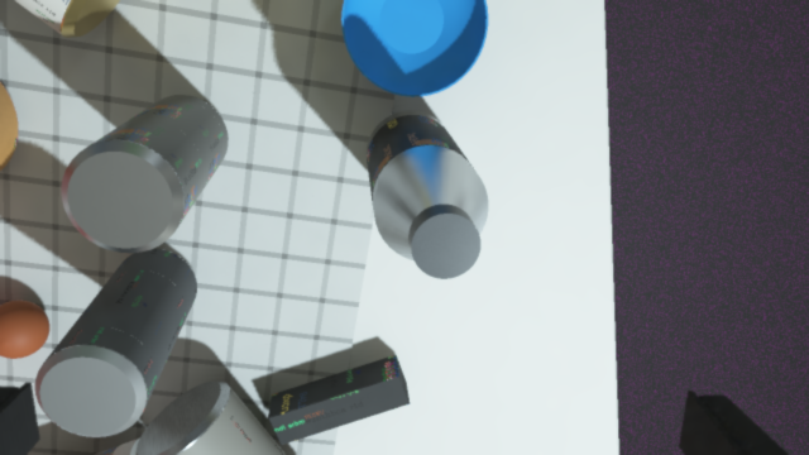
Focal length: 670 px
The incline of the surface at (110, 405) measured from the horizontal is 0°.
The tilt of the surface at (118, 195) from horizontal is 0°.
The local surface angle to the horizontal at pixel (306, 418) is 0°.
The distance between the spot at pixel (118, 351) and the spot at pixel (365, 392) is 185 mm.
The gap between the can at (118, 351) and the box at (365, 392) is 89 mm.
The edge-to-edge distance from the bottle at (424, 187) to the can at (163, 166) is 87 mm.
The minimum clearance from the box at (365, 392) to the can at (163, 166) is 169 mm.
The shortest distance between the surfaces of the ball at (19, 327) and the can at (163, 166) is 123 mm.
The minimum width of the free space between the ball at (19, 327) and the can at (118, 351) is 45 mm.
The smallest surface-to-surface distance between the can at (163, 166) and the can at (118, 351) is 51 mm.
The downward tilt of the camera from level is 69°.
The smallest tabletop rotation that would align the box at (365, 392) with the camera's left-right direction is 18°.
